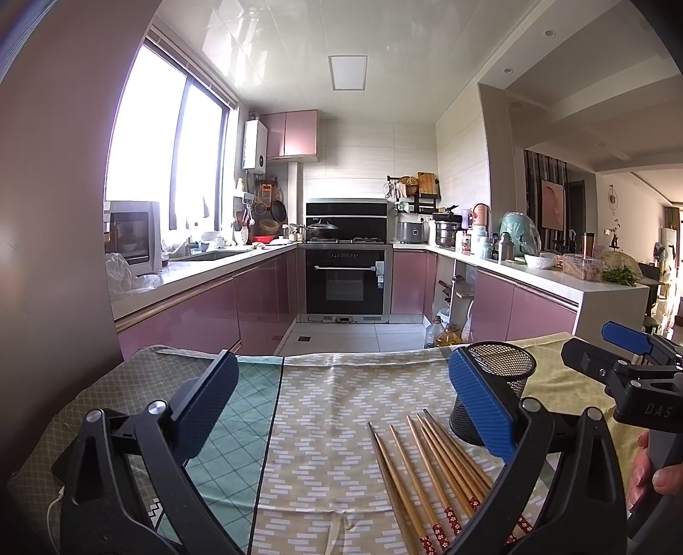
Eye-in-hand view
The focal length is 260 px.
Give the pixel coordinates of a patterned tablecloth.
column 324, row 418
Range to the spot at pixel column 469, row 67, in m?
1.4 m
